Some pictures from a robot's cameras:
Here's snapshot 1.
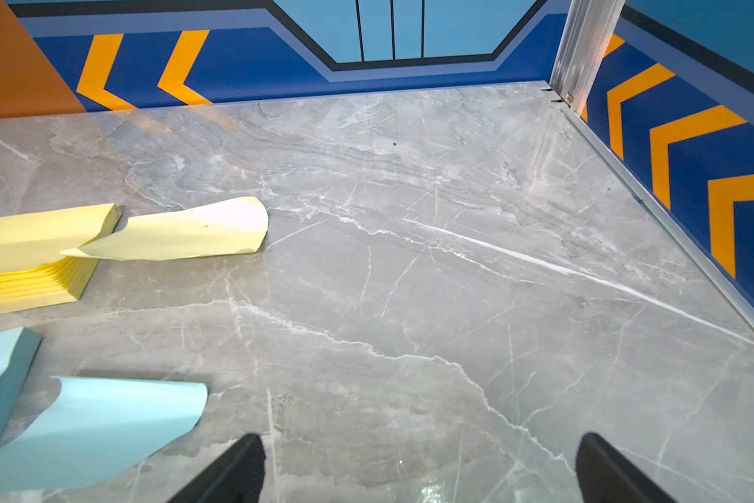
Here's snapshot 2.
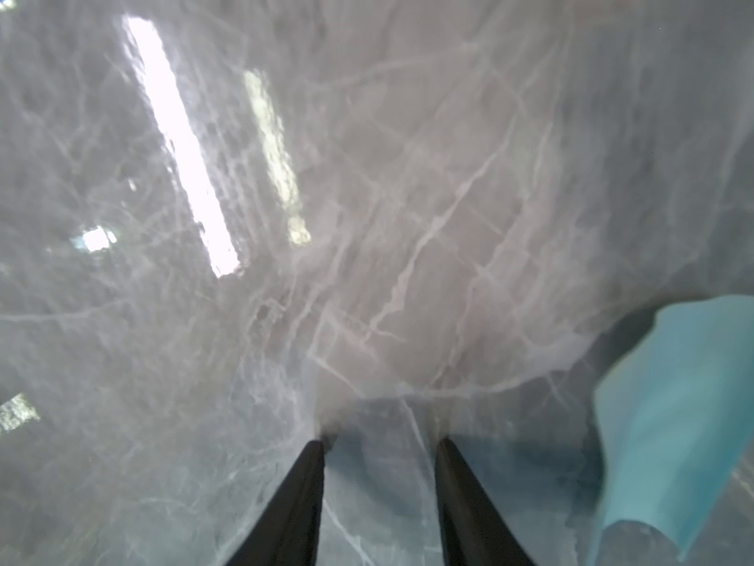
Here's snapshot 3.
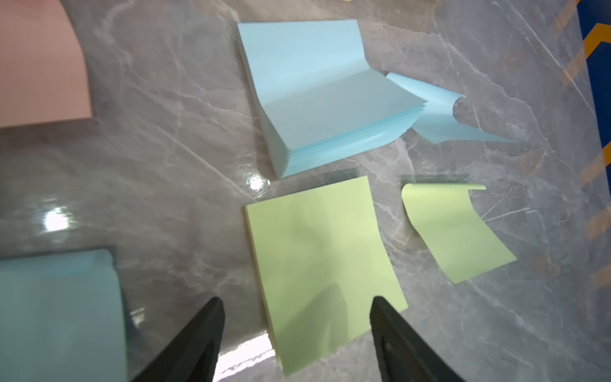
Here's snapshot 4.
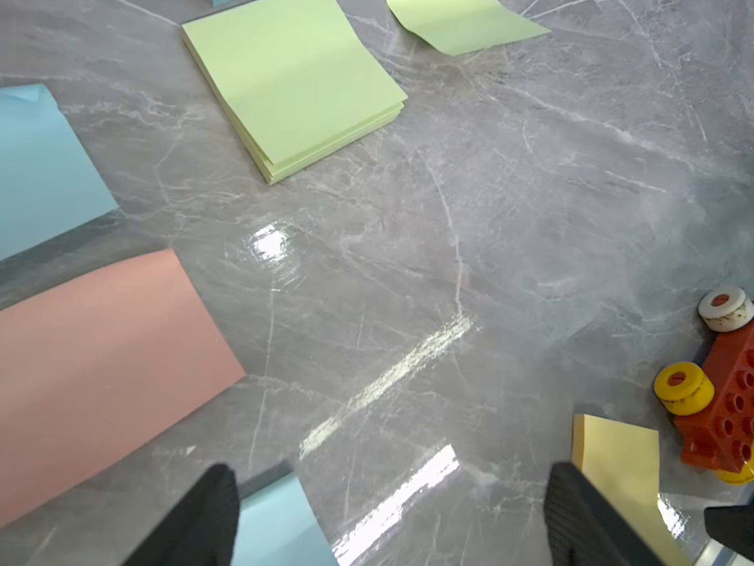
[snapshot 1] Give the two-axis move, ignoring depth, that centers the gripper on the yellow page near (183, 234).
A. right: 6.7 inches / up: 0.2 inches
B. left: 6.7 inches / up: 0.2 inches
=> B
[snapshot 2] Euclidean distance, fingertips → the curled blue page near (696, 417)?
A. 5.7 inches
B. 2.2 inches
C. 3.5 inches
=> C
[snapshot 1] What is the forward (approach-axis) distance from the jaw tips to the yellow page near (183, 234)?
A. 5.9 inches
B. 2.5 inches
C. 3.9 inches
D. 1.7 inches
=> A
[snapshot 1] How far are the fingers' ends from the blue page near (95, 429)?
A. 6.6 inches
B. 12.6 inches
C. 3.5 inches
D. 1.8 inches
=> A
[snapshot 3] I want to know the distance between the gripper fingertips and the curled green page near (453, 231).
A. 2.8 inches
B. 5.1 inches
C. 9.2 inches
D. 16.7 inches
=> B
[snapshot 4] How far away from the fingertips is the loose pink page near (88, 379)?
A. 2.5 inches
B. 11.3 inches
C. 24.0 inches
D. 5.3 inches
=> D
